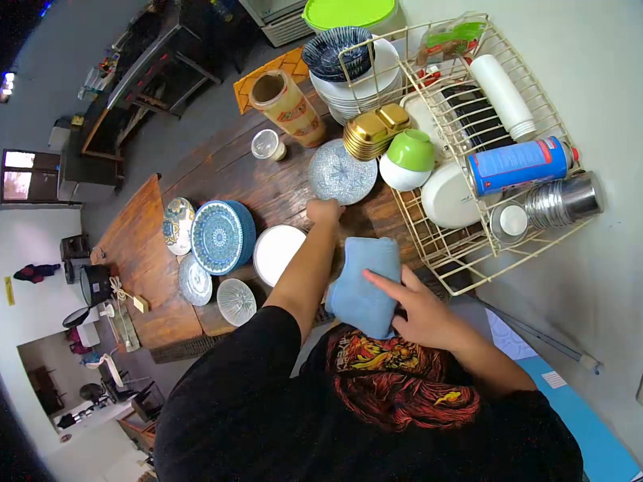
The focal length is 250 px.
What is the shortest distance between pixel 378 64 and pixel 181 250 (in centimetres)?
92.4

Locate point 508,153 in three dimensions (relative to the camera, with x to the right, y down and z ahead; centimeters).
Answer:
(25.1, -12.2, 25.0)

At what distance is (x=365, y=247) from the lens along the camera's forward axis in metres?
0.369

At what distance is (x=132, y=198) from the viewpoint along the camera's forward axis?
39.72 inches

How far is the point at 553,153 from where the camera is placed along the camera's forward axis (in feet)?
0.690

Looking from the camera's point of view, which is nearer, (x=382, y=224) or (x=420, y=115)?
(x=420, y=115)

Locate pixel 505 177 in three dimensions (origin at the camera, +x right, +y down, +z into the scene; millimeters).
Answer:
(248, -88, 261)

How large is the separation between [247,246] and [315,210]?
0.284 m

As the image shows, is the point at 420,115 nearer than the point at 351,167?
Yes

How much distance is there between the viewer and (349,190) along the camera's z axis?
2.294 ft

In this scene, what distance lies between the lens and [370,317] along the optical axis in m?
0.362

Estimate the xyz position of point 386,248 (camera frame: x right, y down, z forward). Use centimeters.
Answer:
(9.3, 1.1, 34.8)

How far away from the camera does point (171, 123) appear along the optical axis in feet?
6.337

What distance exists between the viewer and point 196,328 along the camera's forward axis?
36.59 inches

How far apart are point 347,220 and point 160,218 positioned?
866 millimetres

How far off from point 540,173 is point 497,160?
0.072 m

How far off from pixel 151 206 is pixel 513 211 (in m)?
1.297

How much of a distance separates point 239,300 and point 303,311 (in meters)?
0.520

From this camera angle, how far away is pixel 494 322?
1255 mm

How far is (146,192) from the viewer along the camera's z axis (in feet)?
3.173
